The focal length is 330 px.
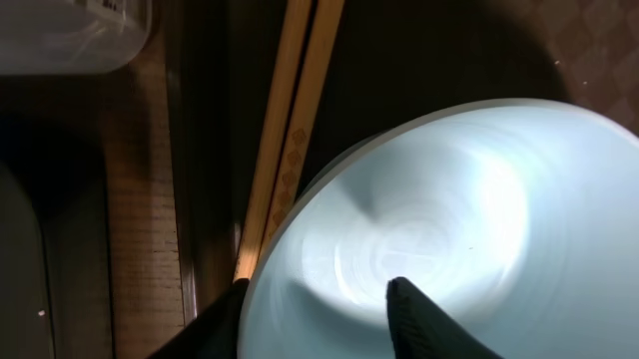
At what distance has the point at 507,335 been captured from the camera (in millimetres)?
120

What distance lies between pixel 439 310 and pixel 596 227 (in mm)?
64

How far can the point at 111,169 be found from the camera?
0.11 metres

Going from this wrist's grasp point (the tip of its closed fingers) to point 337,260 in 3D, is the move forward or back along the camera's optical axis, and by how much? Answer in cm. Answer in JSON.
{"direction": "forward", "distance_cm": 2.4}

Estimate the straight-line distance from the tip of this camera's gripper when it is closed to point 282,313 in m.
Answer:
0.02

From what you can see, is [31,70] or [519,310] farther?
[519,310]

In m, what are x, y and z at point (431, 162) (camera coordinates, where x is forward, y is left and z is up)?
(0.109, -0.037, 0.006)

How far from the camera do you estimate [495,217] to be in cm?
11.9

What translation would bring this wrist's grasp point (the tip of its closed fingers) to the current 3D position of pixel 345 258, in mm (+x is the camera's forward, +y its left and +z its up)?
(25, -10, 5)

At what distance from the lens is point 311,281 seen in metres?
0.12

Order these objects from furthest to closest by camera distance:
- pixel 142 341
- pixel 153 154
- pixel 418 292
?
1. pixel 142 341
2. pixel 153 154
3. pixel 418 292

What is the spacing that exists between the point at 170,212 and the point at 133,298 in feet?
0.12

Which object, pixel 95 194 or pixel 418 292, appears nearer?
pixel 418 292

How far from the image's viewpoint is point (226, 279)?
0.12m

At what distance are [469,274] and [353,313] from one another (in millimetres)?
48

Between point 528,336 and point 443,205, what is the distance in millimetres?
56

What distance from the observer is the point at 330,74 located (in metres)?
0.10

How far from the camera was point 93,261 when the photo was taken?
11.2 centimetres

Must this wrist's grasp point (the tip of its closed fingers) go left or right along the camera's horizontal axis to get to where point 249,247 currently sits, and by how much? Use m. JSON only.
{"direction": "left", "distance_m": 0.024}

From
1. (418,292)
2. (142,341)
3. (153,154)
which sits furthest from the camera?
(142,341)

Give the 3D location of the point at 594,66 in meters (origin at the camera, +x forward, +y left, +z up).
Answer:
(0.117, -0.100, 0.041)

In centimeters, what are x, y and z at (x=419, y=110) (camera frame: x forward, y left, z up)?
(11.2, -3.4, 2.4)

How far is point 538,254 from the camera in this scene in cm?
11.6

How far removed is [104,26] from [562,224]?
0.15 metres

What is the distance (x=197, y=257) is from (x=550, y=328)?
126 mm

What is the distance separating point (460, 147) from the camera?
0.349 ft

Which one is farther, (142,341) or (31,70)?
(142,341)
